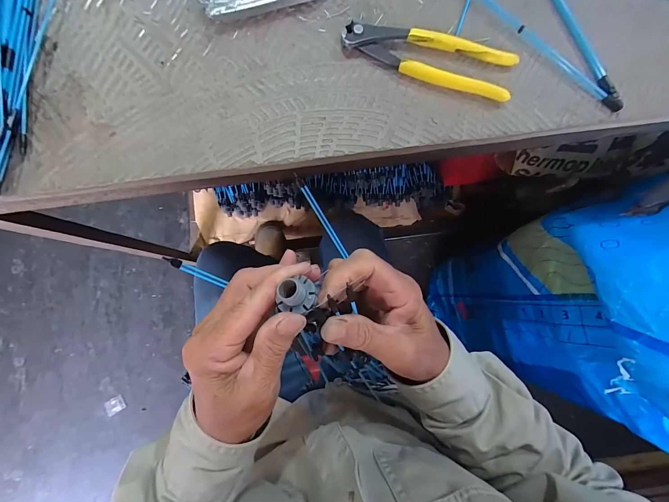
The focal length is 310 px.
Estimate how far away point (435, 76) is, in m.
0.29
